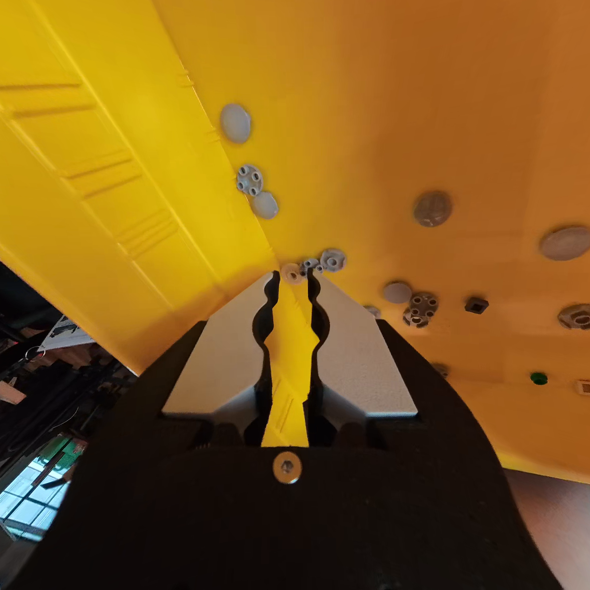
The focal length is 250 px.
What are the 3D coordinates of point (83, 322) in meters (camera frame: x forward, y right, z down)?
(0.082, -0.070, 0.009)

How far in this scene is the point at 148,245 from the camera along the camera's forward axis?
0.099 meters

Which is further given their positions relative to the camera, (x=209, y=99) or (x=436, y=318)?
(x=436, y=318)

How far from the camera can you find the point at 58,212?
76 mm

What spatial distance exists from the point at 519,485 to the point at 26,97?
0.384 m

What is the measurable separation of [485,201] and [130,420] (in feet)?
0.494

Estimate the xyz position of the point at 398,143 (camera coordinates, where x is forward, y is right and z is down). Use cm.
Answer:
(10.5, 4.4, -6.4)

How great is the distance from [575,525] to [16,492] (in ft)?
23.252

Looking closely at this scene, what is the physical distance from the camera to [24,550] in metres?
4.194

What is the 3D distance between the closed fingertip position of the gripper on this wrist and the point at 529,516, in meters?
0.284

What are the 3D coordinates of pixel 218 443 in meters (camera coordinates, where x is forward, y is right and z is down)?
(0.057, -0.018, 0.034)

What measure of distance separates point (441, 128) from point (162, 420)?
13.8 centimetres

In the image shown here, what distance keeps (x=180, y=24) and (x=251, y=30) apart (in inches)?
1.27

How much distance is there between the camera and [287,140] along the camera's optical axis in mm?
118

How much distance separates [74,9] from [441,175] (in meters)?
0.143

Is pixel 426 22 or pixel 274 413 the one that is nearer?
pixel 426 22

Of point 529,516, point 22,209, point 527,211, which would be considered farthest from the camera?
point 529,516

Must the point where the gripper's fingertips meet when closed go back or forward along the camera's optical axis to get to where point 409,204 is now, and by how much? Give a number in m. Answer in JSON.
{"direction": "back", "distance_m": 0.035}

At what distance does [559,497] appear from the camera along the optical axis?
0.641ft

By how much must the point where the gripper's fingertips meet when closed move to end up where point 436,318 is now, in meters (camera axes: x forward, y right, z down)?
(0.002, 0.089, 0.029)

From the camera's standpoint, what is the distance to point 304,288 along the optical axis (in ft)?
0.577

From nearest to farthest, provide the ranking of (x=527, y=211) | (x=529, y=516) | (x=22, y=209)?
(x=22, y=209) → (x=527, y=211) → (x=529, y=516)

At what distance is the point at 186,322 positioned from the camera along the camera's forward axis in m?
0.111

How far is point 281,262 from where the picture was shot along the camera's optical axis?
16.7 centimetres

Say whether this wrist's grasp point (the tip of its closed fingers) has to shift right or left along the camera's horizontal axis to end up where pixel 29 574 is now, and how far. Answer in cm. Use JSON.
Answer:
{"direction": "left", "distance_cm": 4.3}

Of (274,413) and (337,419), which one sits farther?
(274,413)

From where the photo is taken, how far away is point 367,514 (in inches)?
1.73
